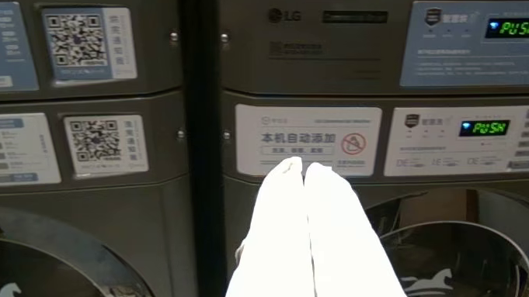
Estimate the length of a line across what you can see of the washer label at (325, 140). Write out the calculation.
Physical size ≈ 19.2 cm
Edge pixels: (235, 139), (377, 142)
Size in pixels = √((377 − 235)² + (142 − 139)²) = 142 px
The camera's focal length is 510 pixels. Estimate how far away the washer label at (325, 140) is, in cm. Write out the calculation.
Distance from the camera = focal length × physical size / size in pixels = 510 × 19.2 / 142 = 69.0 cm
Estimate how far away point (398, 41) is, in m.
0.618
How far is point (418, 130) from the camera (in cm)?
69.0
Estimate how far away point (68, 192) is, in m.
0.716
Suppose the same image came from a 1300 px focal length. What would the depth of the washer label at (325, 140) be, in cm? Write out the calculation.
Distance from the camera = focal length × physical size / size in pixels = 1300 × 19.2 / 142 = 175.8 cm
